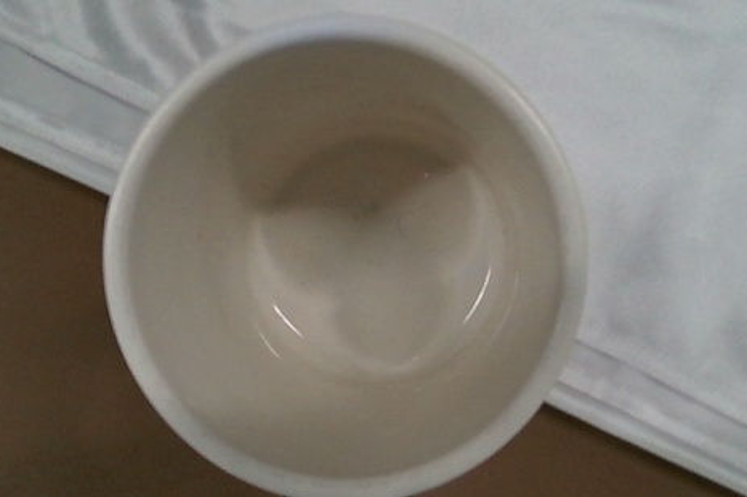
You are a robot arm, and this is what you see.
### Which side of the image centre has room free of the cloth at pixel 701,45, right or left?
Left.

### Going by the picture, should the cloth at pixel 701,45 be shifted left or right to make it more off-centre?
Right.

